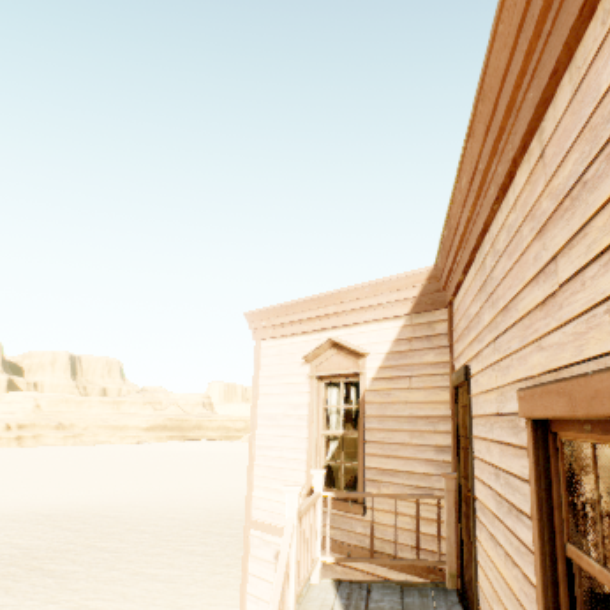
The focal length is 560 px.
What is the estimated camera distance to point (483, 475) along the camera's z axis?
424 cm

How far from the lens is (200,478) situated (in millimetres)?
51211

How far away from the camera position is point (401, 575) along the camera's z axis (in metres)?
6.76

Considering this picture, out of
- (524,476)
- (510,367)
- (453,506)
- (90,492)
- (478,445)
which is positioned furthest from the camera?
(90,492)

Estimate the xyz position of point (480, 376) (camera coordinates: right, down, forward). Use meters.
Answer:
(1.39, 0.55, 4.36)

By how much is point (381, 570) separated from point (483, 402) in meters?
3.78

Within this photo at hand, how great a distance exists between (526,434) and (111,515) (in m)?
33.3

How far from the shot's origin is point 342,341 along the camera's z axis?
26.4 feet

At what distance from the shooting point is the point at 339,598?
5653 mm

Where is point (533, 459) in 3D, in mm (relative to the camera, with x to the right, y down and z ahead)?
(1064, 706, 2569)

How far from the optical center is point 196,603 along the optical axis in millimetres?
17359

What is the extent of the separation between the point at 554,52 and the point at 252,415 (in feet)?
28.1

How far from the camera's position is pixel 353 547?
7.45 meters

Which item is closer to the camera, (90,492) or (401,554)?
(401,554)

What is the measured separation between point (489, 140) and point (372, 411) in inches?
196

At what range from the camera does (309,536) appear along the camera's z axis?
19.0 feet

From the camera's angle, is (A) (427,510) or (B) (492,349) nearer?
(B) (492,349)

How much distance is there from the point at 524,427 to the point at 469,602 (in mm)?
3116

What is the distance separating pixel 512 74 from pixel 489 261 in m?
1.61

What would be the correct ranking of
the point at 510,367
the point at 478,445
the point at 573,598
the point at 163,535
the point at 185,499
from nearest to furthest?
the point at 573,598 → the point at 510,367 → the point at 478,445 → the point at 163,535 → the point at 185,499

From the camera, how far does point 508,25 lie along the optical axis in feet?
7.71

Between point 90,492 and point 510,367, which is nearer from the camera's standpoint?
point 510,367

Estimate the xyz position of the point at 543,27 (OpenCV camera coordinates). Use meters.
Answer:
(0.94, -1.09, 2.07)
